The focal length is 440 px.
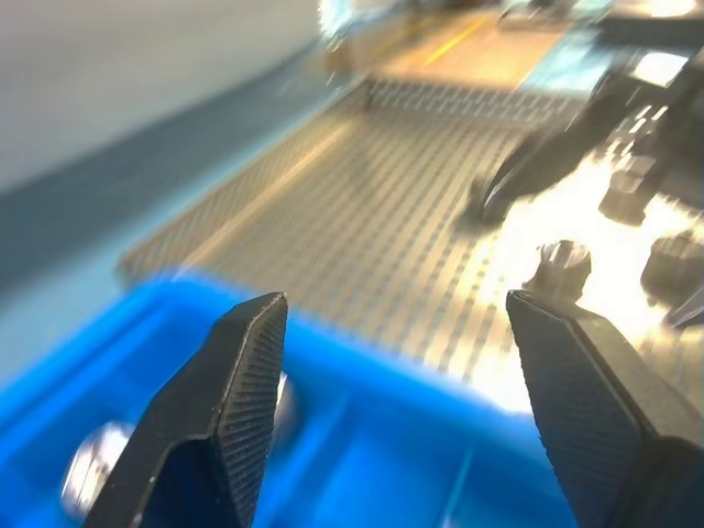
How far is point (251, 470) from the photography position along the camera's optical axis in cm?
7.3

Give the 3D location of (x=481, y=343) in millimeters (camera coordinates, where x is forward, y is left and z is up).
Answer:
(252, -76, -44)

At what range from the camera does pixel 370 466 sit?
189mm

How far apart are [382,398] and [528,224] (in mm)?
212

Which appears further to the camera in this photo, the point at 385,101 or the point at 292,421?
the point at 385,101

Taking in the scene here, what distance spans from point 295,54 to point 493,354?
28.14 inches

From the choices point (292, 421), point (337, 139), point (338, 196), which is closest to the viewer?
point (292, 421)

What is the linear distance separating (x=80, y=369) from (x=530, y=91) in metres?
0.485

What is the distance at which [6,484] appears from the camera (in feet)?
0.556

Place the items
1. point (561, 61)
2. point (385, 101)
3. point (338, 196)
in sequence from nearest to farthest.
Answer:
point (338, 196), point (385, 101), point (561, 61)

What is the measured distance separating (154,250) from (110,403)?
0.132m

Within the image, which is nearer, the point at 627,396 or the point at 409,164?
the point at 627,396

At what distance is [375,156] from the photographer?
440 mm

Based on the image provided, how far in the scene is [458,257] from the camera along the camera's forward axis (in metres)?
0.309

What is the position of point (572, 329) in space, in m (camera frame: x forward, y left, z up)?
(0.076, -0.039, -0.011)

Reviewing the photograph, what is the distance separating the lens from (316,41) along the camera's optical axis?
0.822 meters

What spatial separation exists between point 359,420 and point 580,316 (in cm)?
13.9

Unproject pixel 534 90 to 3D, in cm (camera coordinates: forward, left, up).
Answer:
(46.6, -20.0, 19.5)

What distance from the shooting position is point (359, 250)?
1.072ft

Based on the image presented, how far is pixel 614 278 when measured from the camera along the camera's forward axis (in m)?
0.278

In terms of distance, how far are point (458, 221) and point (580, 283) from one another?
10.3 centimetres

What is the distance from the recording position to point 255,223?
0.366 metres

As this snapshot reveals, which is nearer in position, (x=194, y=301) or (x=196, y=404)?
(x=196, y=404)
